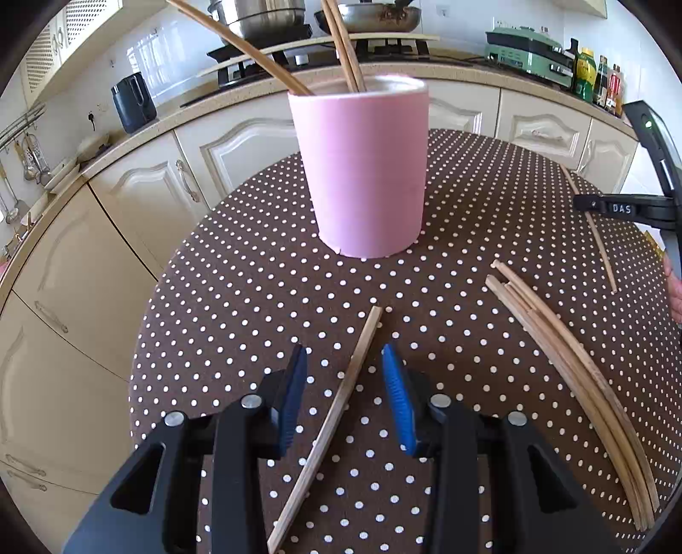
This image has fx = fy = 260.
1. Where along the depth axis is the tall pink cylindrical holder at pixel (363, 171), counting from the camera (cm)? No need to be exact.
From where the picture was taken, the tall pink cylindrical holder at pixel (363, 171) is about 13 cm away.
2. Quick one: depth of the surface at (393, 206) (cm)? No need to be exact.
The range from the camera to the surface at (393, 206) is 15 cm.
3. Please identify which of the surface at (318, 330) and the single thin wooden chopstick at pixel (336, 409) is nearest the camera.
In the comparison between the surface at (318, 330) and the single thin wooden chopstick at pixel (336, 409), the closer to the camera is the single thin wooden chopstick at pixel (336, 409).
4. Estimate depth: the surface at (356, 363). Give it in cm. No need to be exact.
The range from the camera to the surface at (356, 363) is 13 cm.
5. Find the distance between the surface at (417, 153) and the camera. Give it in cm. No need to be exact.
From the viewpoint of this photo, the surface at (417, 153) is 13 cm away.
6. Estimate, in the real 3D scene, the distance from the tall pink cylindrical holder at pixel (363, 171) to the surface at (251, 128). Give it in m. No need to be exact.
Going straight from the tall pink cylindrical holder at pixel (363, 171) to the surface at (251, 128) covers 0.53 m.
